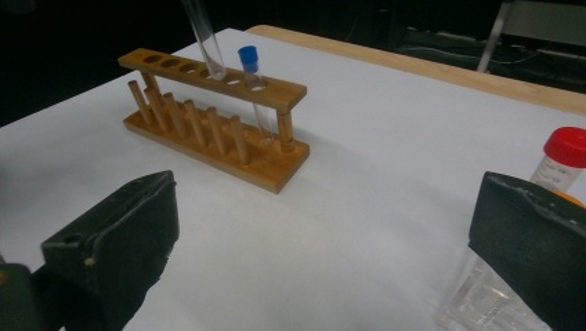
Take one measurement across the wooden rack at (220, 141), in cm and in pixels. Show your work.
Actual size ≈ 20.3 cm
Edges: (137, 103), (303, 142)
Apparent size = sqrt((303 - 137)^2 + (142 - 103)^2) = 171 px
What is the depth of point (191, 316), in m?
0.22
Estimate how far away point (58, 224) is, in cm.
28.9
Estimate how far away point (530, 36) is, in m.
1.39
